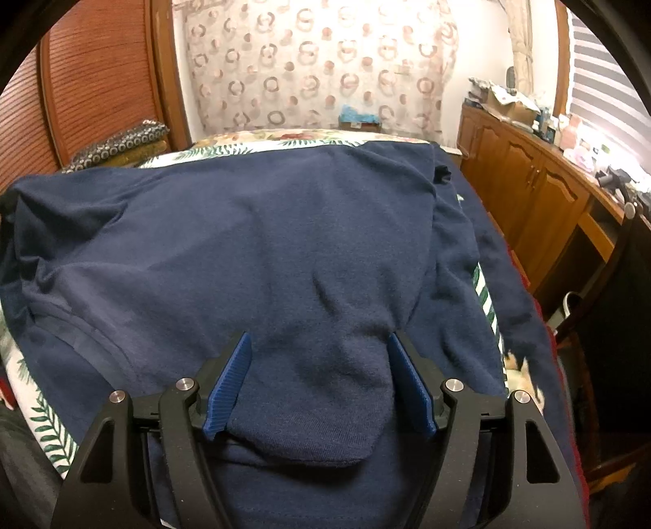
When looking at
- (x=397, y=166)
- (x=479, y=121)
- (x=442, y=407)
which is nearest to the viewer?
(x=442, y=407)

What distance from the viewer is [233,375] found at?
0.08 meters

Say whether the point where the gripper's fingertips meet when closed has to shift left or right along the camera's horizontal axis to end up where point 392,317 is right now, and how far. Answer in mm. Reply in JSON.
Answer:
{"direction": "right", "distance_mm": 35}

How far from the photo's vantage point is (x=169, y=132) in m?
1.13

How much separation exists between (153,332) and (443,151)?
56.94 inches

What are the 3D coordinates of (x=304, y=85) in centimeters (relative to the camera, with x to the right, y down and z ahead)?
(-10.5, -146.3, 160.3)

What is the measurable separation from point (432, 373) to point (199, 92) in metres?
2.50

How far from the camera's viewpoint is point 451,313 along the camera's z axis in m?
0.12

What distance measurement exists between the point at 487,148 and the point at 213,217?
178.1 centimetres

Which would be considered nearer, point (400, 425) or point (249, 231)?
point (400, 425)

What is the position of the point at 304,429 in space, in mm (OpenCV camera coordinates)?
(-5, 57, 77)

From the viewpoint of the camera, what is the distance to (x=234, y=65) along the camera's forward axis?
1.48 meters

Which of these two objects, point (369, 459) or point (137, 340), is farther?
point (137, 340)

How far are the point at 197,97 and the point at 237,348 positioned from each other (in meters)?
2.48

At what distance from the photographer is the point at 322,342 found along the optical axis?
102 mm

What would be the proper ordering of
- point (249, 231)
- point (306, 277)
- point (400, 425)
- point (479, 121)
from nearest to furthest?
1. point (400, 425)
2. point (306, 277)
3. point (249, 231)
4. point (479, 121)

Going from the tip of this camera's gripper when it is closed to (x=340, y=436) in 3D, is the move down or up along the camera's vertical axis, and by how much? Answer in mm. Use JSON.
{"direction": "down", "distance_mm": 22}

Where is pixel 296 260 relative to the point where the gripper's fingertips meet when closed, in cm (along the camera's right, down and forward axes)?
(-1.3, -4.2, 0.7)

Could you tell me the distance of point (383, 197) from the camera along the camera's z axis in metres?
0.17

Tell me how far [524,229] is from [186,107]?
8.951ft

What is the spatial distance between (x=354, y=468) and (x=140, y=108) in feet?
4.95

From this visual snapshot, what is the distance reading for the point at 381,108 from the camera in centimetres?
164.5

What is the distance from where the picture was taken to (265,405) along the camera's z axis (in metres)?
0.09

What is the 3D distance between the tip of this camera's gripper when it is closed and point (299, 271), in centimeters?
3.7

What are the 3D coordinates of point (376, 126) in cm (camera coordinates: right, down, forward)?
(43.5, -105.3, 159.8)

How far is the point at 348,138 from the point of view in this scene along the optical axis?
3.919 ft
